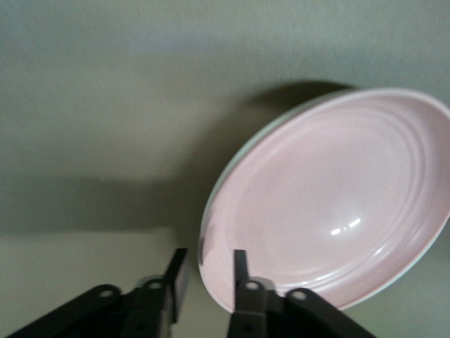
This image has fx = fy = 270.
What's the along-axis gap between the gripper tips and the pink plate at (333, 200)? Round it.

3 centimetres

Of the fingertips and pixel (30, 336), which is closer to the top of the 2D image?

the fingertips

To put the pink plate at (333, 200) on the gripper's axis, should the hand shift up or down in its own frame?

up

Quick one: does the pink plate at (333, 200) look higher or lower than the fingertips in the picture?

higher

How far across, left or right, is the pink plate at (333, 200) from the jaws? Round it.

right 8 centimetres

